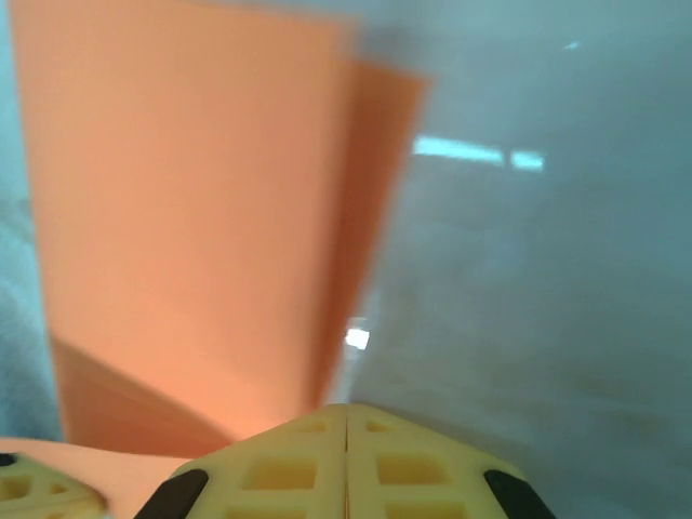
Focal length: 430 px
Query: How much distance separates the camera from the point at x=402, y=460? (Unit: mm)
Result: The depth is 71 millimetres.
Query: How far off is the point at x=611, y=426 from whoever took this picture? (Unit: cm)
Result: About 6.8 centimetres.
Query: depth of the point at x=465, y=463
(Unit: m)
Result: The depth is 0.065 metres.
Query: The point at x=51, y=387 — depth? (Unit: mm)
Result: Somewhere near 166 millimetres.
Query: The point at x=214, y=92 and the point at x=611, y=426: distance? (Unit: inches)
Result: About 3.6 inches apart.
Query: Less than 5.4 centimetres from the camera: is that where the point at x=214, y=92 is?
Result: no
